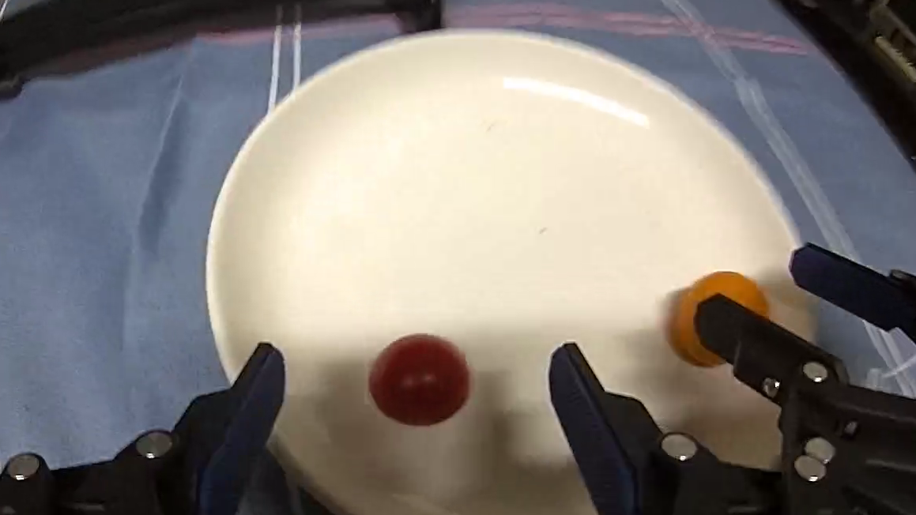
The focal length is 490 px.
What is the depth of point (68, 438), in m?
0.139
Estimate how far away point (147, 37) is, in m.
0.283
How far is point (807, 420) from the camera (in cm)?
7.4
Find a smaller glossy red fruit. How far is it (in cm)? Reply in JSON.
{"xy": [421, 379], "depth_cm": 13.8}
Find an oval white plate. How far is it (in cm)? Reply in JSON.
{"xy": [504, 194], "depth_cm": 22.0}
